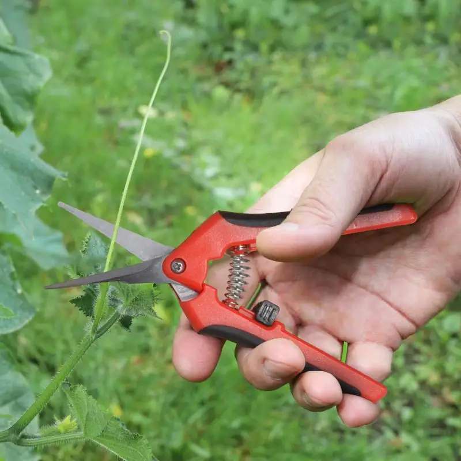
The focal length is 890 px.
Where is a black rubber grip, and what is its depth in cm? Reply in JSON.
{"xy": [282, 215], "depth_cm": 39.9}
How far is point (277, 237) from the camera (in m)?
0.37
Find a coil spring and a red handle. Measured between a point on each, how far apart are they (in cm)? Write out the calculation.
Coil spring: at (236, 275), depth ≈ 41.7 cm
Red handle: at (247, 235), depth ≈ 40.0 cm
Offset across the image ≈ 2.0 cm
Depth offset = 41.7 - 40.0 = 1.7 cm
Straight-line distance = √(offset across the image² + depth offset²) = √(2.0² + 1.7²) = 2.6 cm
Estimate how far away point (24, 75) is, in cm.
41.3
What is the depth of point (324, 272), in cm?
48.6
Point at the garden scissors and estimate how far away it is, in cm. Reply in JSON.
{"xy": [230, 309], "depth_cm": 40.3}
